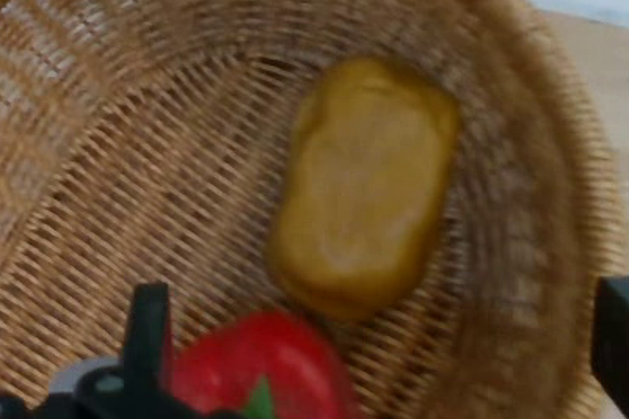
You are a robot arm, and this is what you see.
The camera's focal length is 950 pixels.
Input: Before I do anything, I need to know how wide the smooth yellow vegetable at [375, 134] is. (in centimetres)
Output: about 5.0 cm
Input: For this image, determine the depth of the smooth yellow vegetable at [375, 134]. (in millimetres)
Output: about 309 mm
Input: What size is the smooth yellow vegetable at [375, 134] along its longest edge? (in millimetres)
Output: about 85 mm
